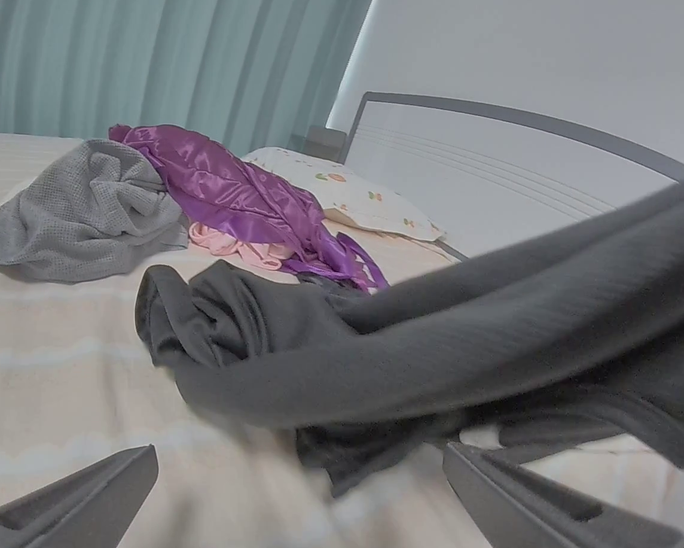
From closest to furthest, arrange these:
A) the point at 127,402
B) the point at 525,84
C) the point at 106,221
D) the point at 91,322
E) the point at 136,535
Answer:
the point at 136,535, the point at 127,402, the point at 91,322, the point at 106,221, the point at 525,84

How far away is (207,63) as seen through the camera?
114.8 centimetres

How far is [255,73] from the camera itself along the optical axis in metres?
1.30

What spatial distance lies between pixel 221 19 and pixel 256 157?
708 mm

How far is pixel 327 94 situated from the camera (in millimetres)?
1534

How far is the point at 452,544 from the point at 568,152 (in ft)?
2.64

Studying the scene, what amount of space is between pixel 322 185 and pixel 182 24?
108.0cm

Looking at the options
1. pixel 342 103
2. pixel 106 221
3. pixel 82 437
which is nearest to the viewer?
pixel 82 437

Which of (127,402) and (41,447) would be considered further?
(127,402)

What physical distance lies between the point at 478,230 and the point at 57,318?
2.905 ft

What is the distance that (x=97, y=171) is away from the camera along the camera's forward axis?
9.40 inches

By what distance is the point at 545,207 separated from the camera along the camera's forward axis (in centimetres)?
67.2

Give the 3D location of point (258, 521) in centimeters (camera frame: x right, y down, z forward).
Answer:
(-3.9, 12.4, 12.3)

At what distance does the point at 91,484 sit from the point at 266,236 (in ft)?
1.21

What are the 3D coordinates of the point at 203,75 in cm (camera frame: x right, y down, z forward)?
(-58.2, -89.4, 116.4)

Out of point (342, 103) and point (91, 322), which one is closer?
point (91, 322)

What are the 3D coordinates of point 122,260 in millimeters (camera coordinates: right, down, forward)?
(-210, -17, 254)

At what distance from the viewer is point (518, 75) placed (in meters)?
0.74

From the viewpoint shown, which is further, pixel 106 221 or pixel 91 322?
pixel 106 221

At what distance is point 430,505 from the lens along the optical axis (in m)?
0.17

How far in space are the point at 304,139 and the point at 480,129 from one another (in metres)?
0.97

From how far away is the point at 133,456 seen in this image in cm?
6.9

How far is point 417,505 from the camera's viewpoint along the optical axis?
163 millimetres
